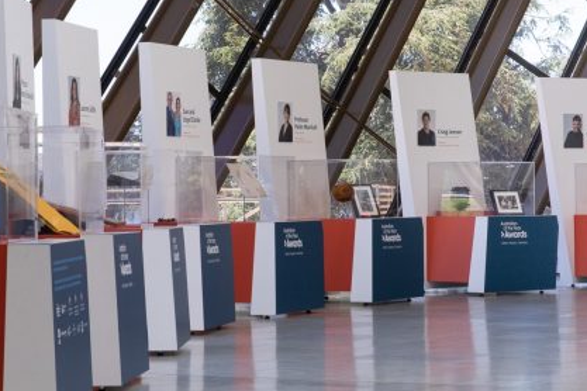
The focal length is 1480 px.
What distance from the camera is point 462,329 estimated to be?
12565mm

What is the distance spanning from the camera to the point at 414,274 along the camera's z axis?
16393 millimetres

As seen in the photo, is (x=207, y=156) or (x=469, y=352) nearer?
(x=469, y=352)

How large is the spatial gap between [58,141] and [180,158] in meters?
4.34

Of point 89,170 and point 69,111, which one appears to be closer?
point 89,170

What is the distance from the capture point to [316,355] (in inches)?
417

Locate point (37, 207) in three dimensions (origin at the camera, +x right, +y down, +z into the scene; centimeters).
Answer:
(-119, 6, 688)

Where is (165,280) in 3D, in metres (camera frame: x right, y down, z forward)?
(-0.91, 0.61, 10.60)

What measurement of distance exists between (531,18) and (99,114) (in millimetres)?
11373

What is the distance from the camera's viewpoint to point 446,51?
1983 centimetres

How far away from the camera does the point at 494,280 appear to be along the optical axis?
17.4 metres

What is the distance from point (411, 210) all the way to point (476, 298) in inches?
53.8

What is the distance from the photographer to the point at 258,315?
557 inches

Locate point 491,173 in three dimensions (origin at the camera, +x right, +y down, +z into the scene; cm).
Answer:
(241, -27, 1800)

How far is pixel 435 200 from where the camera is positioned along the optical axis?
17648 millimetres

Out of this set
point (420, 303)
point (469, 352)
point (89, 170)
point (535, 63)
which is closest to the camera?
point (89, 170)

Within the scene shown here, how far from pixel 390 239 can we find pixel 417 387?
751cm

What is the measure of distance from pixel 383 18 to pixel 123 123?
17.1ft

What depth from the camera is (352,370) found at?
9.51 meters

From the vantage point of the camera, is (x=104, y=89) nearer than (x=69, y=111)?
No

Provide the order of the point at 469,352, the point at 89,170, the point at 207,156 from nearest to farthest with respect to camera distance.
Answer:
the point at 89,170 → the point at 469,352 → the point at 207,156

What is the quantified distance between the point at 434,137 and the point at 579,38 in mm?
5488

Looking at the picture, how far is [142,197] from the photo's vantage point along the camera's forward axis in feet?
35.3
